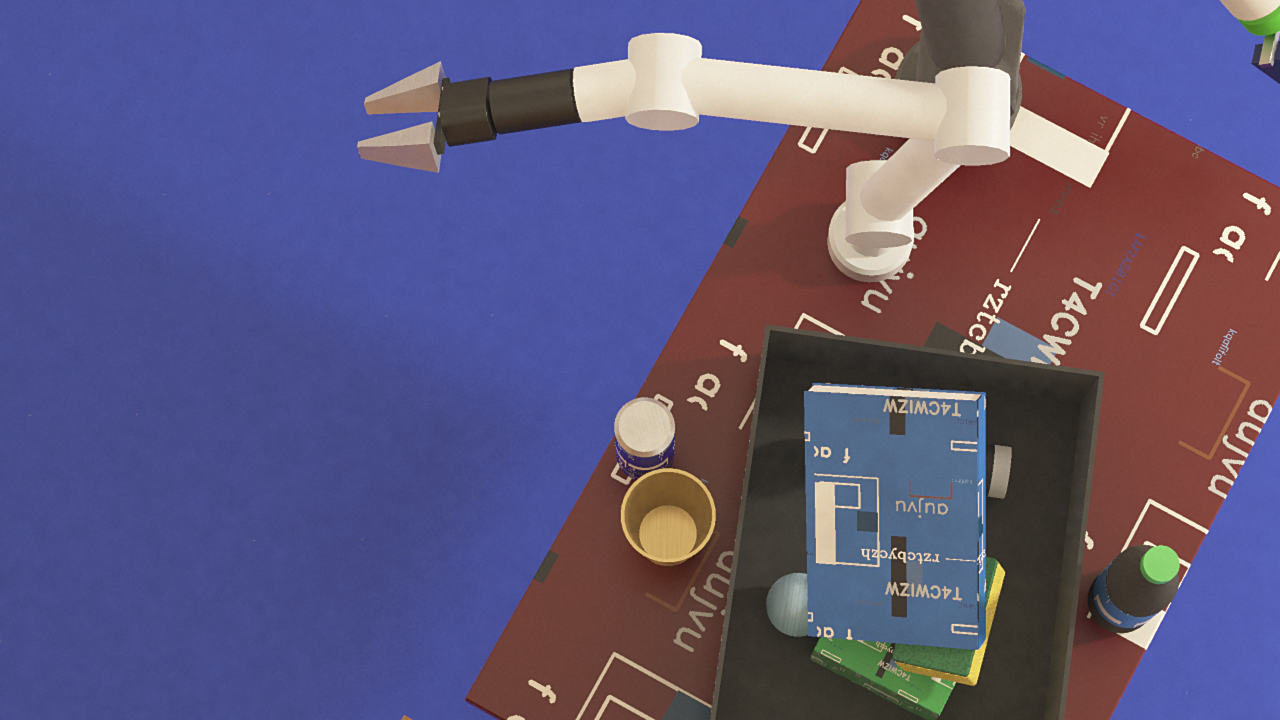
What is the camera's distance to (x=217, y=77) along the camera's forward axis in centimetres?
354.3

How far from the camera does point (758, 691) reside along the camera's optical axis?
2.749 metres

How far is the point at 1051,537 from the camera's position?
277.7cm

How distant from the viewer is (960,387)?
2.806 meters

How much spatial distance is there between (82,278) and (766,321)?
100.9cm

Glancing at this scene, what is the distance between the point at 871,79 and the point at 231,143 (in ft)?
4.161

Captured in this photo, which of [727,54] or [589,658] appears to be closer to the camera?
[589,658]

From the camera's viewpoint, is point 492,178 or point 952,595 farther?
point 492,178

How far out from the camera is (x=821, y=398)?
2610mm

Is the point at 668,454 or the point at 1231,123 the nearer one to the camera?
the point at 668,454

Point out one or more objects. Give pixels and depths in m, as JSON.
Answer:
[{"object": "bottle", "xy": [1134, 588], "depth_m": 2.598}, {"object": "book", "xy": [896, 514], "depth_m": 2.614}]

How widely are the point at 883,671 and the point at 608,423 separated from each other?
2.753ft

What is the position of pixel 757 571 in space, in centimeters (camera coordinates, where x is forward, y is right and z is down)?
(277.2, 10.6, 19.1)

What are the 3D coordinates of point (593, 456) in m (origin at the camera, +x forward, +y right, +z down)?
(3.447, -0.052, 0.109)

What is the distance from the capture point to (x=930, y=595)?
8.603ft

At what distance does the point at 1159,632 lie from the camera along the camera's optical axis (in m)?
3.401

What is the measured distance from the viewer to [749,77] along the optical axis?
2.451m

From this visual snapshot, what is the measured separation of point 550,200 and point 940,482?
1024 millimetres
